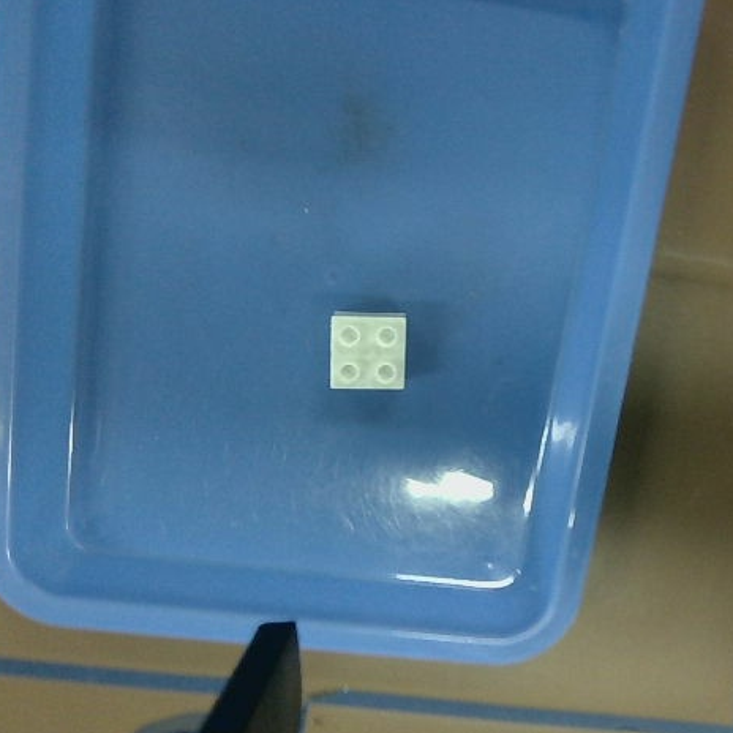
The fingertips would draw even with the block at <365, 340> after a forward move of 16.5 cm.
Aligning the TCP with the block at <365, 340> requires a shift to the left.
